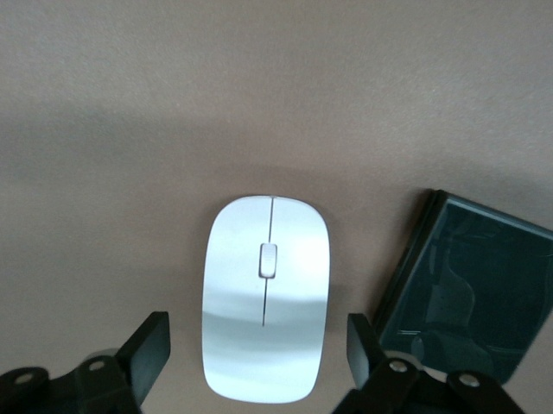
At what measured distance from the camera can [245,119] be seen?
0.150m

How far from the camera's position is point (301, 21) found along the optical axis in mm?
141

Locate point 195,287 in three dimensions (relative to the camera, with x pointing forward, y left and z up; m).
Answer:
(0.169, 0.042, -0.039)

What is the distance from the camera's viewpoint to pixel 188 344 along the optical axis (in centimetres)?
17.6

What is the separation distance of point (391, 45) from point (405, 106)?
0.026 meters

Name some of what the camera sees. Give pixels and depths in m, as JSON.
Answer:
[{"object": "white mouse", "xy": [265, 294], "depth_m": 0.147}, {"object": "black phone", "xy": [471, 294], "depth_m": 0.156}]

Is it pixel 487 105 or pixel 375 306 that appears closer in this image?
pixel 487 105

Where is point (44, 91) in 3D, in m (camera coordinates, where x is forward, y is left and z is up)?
(0.149, 0.105, 0.053)

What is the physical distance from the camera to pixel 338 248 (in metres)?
0.163

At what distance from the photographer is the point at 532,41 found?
0.141 meters

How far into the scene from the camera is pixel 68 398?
0.101 meters

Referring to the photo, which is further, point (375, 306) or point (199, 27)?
point (375, 306)

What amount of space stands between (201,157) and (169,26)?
0.057m

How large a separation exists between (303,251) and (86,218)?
0.106 metres

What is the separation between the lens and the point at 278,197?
152 millimetres

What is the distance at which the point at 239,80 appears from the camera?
0.146 metres
